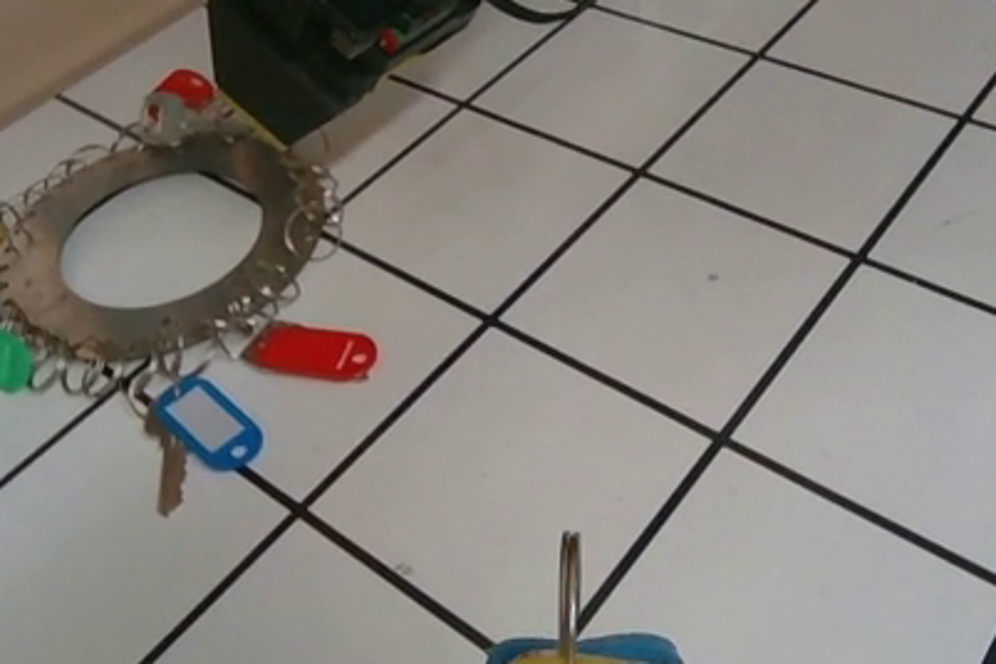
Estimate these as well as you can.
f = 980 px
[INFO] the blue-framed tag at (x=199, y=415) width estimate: 22 mm
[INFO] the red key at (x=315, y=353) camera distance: 361 mm
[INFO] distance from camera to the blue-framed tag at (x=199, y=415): 353 mm
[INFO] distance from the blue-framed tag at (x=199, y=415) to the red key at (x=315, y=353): 47 mm
